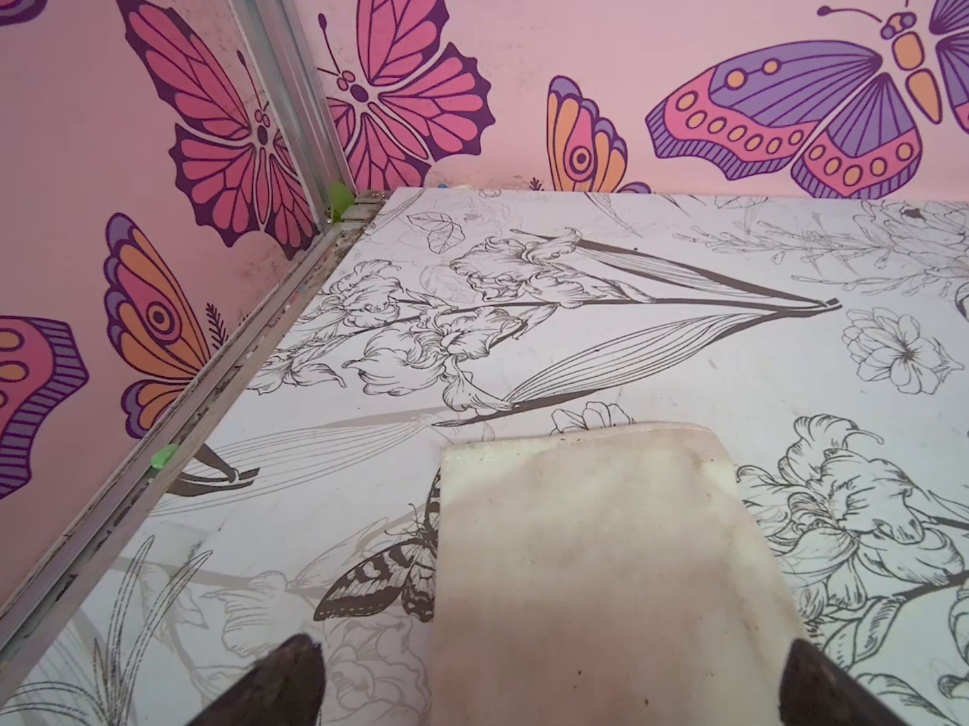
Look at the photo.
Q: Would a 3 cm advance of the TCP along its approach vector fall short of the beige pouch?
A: Yes
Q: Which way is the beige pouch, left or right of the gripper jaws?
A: right
